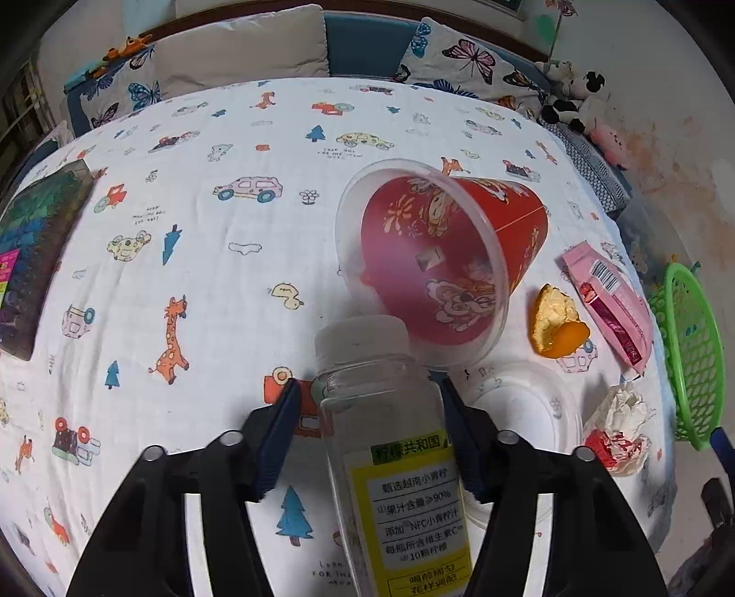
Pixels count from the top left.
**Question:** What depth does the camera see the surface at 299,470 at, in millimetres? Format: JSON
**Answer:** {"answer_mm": 118}

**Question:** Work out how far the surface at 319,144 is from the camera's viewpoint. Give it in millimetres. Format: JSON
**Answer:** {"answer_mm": 215}

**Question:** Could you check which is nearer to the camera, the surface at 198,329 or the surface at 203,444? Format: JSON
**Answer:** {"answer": "surface at 203,444"}

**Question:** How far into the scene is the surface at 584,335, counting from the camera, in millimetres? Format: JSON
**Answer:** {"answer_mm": 145}

